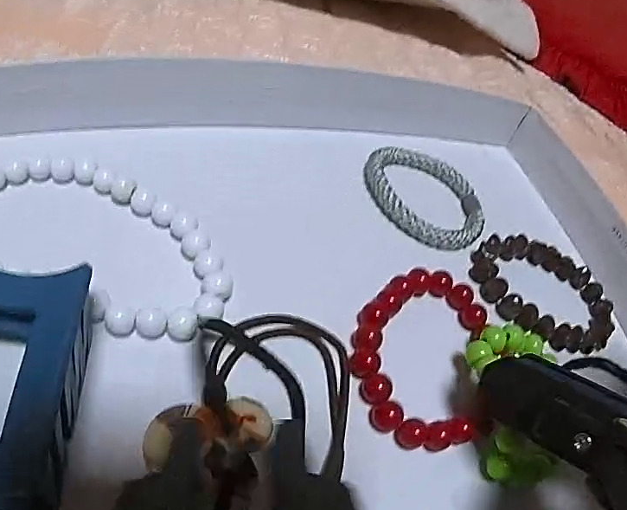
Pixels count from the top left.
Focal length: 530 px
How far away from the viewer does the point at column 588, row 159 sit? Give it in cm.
About 33.4 centimeters.
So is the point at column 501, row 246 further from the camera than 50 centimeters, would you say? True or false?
False.
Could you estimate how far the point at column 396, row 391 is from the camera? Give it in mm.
About 167 millimeters.
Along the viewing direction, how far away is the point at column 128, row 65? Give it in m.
About 0.197 meters.
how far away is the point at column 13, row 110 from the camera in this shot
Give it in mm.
About 188 millimeters.
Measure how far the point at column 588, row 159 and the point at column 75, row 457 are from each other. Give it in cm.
About 35.3 centimeters.
